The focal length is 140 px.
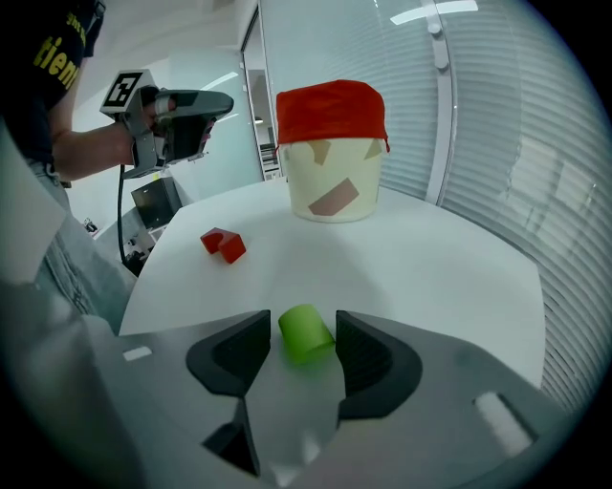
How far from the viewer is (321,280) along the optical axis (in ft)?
0.461

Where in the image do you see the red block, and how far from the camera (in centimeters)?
[224, 244], 16.0 centimeters

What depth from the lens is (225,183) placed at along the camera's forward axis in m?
1.561

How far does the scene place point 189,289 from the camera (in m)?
0.137

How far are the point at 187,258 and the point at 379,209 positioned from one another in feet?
1.127

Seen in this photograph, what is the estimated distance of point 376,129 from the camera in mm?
156

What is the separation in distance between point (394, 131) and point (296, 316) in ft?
1.653

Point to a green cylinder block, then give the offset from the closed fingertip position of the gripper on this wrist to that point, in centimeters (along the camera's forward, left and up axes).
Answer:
(306, 332), offset (-1.2, -0.6, -1.3)

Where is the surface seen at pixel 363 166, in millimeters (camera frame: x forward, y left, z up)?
(181, -78, 105)

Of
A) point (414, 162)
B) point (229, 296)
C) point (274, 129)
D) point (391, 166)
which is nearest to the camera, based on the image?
point (229, 296)

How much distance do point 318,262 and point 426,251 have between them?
141mm

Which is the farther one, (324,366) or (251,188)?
(251,188)

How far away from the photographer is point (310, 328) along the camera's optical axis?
93 millimetres

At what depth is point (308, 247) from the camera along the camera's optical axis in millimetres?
184

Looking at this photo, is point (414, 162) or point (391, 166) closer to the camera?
point (414, 162)

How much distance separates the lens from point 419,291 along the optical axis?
114 millimetres

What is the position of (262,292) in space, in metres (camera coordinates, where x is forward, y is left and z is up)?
(0.133, 0.044, -0.050)

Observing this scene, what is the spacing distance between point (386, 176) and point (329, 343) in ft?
1.626

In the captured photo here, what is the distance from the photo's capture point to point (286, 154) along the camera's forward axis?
20.7 cm
